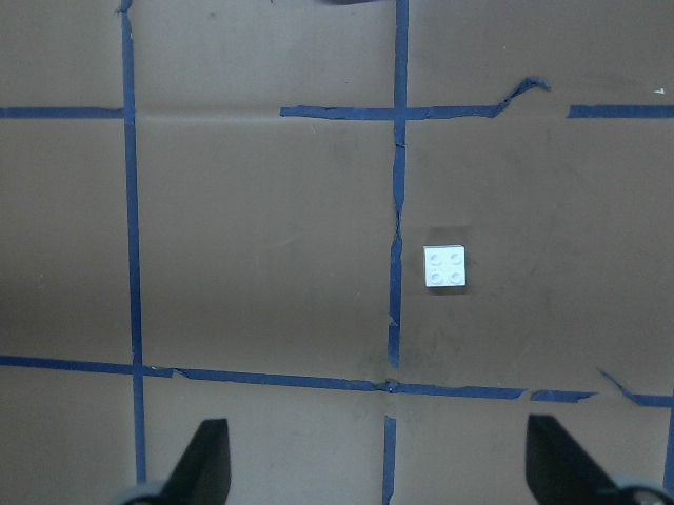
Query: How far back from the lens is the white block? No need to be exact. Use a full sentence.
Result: The distance between the lens and the white block is 0.40 metres.
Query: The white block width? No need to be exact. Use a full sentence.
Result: The white block is approximately 0.03 metres in width.
